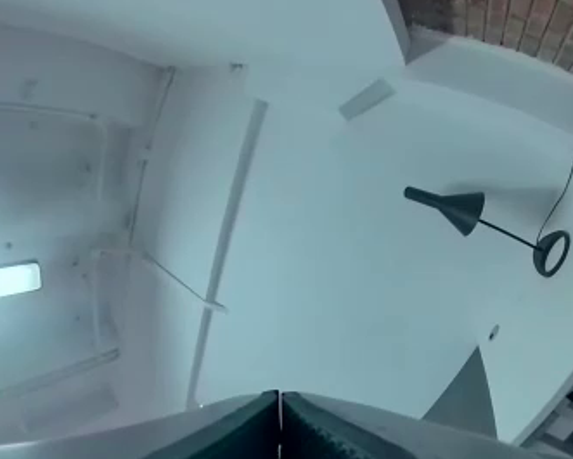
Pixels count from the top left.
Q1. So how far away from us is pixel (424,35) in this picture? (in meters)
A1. 0.728

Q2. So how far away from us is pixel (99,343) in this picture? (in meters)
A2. 2.172

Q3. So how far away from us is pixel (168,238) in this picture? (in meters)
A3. 1.643

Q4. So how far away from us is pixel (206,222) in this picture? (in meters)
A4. 1.438

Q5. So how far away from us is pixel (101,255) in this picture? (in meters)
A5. 1.856

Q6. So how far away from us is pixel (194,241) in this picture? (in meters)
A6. 1.501

